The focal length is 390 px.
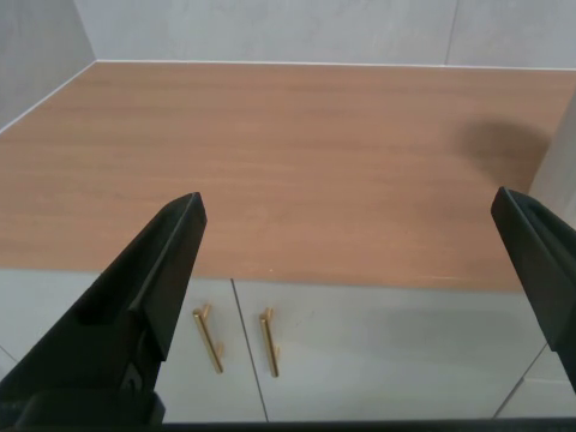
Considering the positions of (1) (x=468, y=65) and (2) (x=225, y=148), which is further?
(1) (x=468, y=65)

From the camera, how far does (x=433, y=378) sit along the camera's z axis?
0.58 meters

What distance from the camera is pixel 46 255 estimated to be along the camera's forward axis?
0.45 m

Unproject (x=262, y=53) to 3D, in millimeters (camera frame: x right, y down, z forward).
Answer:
(-55, -359, 863)

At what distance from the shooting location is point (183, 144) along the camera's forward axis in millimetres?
621

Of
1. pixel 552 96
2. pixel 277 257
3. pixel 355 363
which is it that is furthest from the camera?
pixel 552 96

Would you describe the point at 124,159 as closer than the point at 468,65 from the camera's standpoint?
Yes

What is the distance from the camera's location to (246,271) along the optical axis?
419mm

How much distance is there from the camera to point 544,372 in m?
0.54

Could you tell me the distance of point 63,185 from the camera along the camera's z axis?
549 millimetres

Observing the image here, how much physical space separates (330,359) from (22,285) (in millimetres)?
403

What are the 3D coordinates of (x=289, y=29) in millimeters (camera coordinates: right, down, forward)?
(5, -394, 820)

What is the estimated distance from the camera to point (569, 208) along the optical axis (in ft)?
1.32

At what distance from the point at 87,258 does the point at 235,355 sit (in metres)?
0.25

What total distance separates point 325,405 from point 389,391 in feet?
0.44

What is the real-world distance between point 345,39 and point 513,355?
68.0 cm

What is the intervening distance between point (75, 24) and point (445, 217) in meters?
0.85

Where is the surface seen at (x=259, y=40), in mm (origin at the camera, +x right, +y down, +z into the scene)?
(-59, -379, 843)

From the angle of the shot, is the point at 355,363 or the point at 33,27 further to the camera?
the point at 33,27

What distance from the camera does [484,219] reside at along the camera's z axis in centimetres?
46.2

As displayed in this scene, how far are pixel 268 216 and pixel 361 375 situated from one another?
0.985 ft

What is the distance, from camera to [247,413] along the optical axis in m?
0.77

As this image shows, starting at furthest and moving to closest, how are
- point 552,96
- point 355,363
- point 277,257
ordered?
point 552,96
point 355,363
point 277,257
